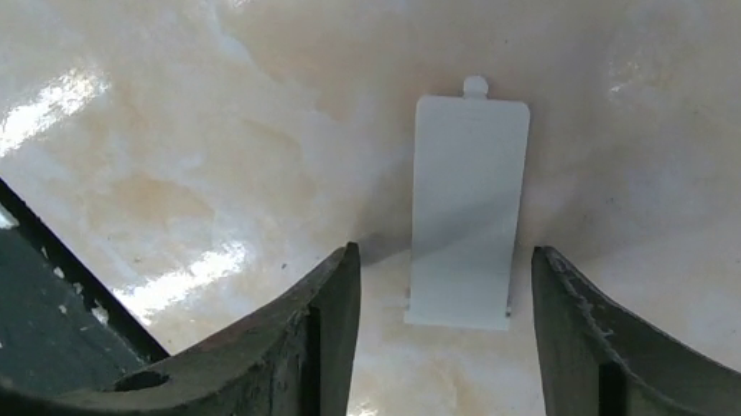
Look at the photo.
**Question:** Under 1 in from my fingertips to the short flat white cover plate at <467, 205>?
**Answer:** Yes

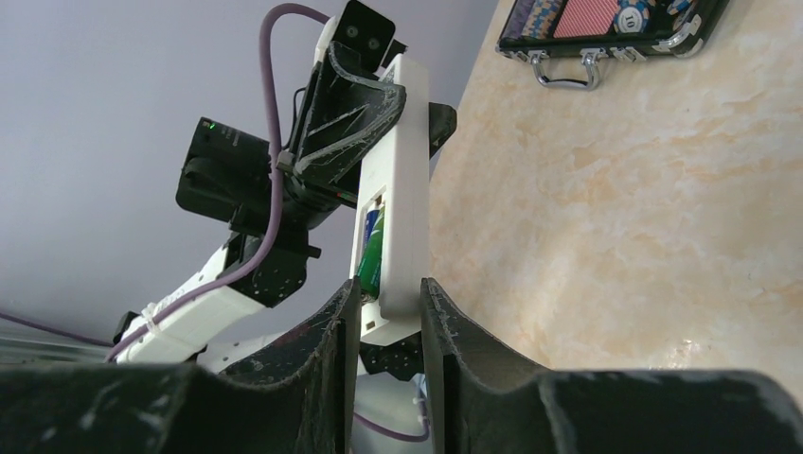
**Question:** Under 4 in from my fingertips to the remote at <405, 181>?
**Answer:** Yes

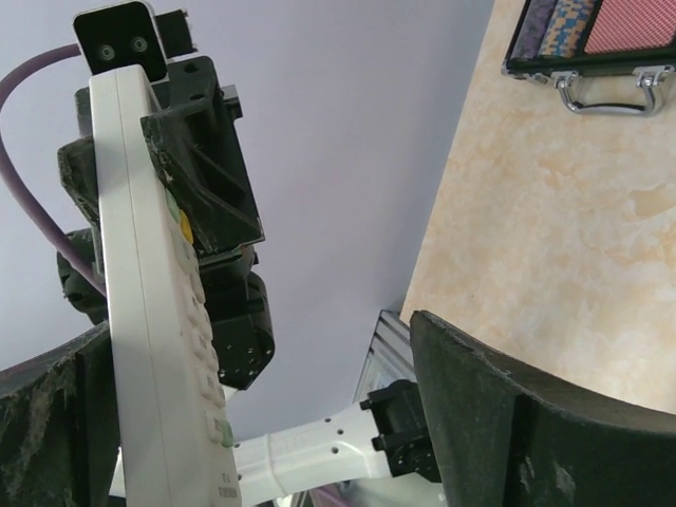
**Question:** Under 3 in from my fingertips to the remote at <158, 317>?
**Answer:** Yes

